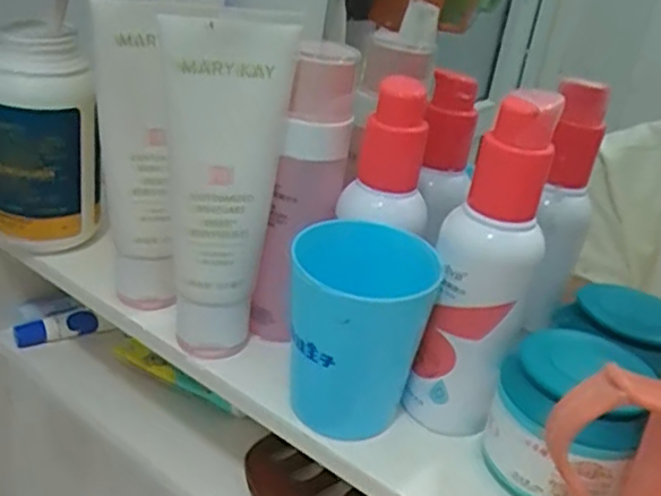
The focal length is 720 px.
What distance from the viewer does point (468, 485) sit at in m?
0.310

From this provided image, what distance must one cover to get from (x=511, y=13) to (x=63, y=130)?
4.396 feet

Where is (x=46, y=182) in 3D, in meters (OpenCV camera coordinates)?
(-0.161, -0.037, 0.402)

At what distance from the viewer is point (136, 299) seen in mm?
392

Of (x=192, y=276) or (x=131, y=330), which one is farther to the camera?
(x=131, y=330)

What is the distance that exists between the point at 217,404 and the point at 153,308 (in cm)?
8.9

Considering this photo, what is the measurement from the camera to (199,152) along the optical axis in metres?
0.314

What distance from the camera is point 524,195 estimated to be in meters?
0.291

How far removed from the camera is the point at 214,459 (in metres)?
0.413

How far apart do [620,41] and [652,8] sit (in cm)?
10.8

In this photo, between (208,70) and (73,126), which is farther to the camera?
(73,126)

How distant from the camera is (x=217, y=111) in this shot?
0.311 m

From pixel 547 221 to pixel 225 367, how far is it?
0.171 meters

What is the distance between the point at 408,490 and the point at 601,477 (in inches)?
2.96

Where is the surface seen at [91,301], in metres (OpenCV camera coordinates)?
(-0.135, 0.030, 0.400)

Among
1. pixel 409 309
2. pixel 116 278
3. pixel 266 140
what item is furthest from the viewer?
pixel 116 278

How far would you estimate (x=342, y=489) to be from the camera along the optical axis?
399mm

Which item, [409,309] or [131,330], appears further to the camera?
[131,330]

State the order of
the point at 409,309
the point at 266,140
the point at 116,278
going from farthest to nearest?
1. the point at 116,278
2. the point at 266,140
3. the point at 409,309

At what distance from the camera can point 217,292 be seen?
1.122 feet

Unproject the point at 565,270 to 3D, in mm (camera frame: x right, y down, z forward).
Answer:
(114, 11, 359)

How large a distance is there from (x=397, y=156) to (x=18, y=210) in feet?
0.760

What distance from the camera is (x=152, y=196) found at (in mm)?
364
